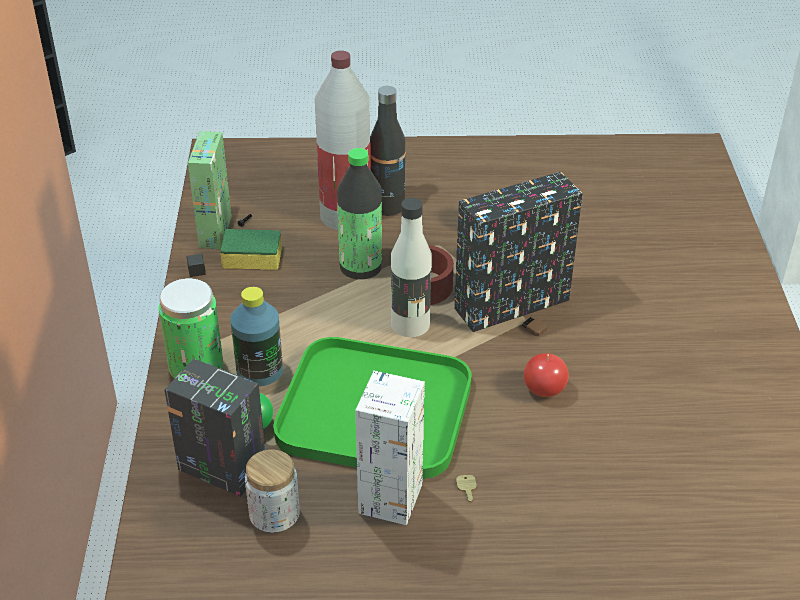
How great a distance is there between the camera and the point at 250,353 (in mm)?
1739

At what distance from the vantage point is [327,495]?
1628mm

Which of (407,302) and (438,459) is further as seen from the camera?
(407,302)

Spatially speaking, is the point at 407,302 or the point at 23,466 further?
the point at 23,466

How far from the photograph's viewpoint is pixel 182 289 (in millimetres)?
1726

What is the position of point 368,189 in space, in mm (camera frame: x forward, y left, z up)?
(1866, 48, 170)

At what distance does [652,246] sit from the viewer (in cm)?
203.6

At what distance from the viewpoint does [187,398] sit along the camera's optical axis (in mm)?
1546

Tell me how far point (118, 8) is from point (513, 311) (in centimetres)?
275.0

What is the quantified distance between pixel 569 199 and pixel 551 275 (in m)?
0.14

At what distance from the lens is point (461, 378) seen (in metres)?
1.79

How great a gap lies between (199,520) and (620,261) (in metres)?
0.83

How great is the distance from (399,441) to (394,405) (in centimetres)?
4.6

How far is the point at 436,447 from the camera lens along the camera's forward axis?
1689 millimetres

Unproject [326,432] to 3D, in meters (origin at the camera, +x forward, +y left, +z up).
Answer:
(1.710, 0.103, -0.186)

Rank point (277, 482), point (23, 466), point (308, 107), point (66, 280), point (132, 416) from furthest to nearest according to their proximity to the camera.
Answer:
point (308, 107), point (132, 416), point (66, 280), point (23, 466), point (277, 482)

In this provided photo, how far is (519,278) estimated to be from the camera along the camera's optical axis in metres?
1.84
